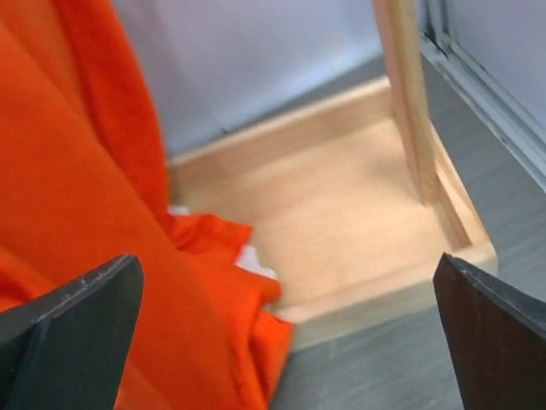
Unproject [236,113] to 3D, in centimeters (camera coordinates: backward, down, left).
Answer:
(-67.4, -11.9, 4.7)

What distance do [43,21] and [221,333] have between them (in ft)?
0.784

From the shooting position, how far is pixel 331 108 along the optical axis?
1.802ft

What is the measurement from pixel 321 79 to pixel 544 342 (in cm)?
60.3

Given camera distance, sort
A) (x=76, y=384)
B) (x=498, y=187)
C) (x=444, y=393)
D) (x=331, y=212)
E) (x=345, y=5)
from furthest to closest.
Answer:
(x=345, y=5) → (x=331, y=212) → (x=498, y=187) → (x=444, y=393) → (x=76, y=384)

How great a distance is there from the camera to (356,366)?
1.424ft

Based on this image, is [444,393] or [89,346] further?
[444,393]

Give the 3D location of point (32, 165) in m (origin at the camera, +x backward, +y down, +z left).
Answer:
(-0.252, -0.019, 0.116)

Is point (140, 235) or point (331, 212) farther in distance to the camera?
point (331, 212)

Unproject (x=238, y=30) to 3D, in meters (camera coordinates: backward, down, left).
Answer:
(-0.595, -0.201, 0.039)

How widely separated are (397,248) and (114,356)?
14.92 inches

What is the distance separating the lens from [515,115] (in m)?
0.545

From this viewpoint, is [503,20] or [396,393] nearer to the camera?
[396,393]

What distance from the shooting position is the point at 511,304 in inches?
3.92

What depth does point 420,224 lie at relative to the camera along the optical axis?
48.1cm

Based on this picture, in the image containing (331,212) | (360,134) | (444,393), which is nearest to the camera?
(444,393)

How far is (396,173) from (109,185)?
0.318 m

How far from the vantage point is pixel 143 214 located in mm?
312

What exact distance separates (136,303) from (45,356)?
54 millimetres

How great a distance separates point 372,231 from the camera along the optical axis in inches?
19.48

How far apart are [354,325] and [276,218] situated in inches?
5.92

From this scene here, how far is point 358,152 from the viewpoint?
1.817 feet

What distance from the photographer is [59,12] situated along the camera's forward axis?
372 millimetres
